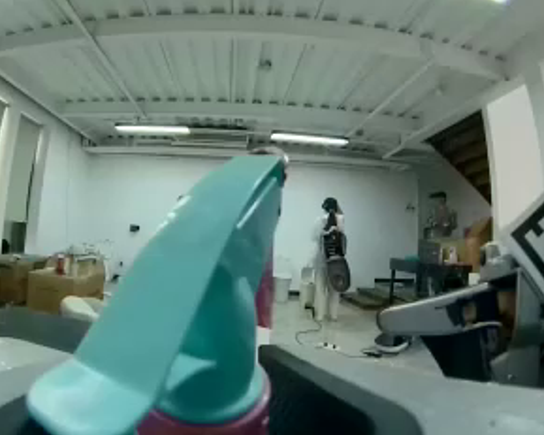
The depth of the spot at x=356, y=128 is 4.23 meters.
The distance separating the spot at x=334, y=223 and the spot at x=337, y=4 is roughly 2.73 meters.
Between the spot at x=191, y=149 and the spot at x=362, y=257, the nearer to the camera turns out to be the spot at x=191, y=149.
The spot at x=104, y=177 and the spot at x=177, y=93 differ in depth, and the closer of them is the spot at x=177, y=93.
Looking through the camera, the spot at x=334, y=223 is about 4.11 meters away.
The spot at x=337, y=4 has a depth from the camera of 2.09 meters.
